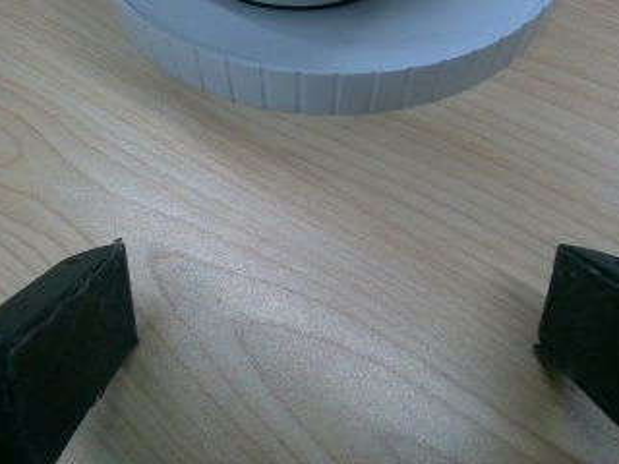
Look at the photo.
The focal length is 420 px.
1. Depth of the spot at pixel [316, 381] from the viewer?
About 9 cm from the camera.
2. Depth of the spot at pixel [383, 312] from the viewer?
About 10 cm from the camera.
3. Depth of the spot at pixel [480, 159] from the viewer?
About 12 cm from the camera.
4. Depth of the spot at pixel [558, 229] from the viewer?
About 11 cm from the camera.
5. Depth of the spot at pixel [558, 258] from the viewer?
About 8 cm from the camera.
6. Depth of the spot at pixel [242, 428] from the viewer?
About 9 cm from the camera.
